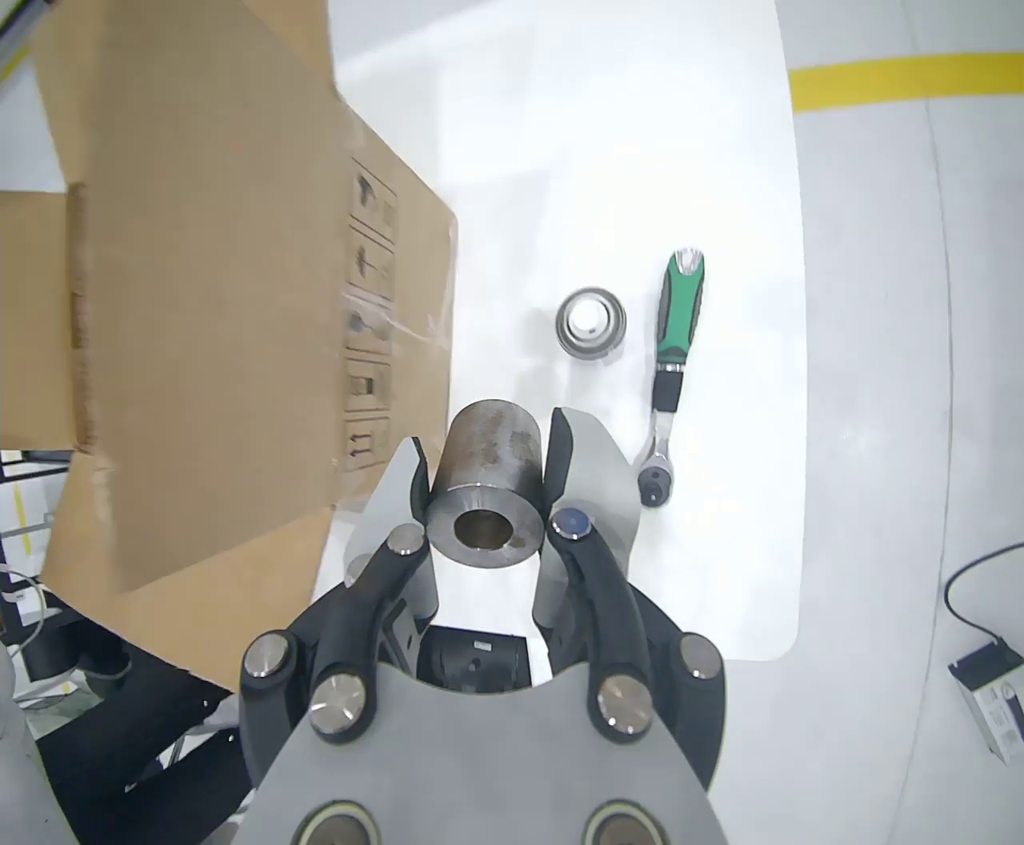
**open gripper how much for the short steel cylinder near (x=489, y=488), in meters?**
0.031 meters.

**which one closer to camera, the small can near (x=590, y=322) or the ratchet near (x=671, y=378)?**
The small can.

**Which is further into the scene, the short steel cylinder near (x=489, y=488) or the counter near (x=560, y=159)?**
The counter.

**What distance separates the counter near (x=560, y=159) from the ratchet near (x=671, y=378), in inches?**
8.4 inches.

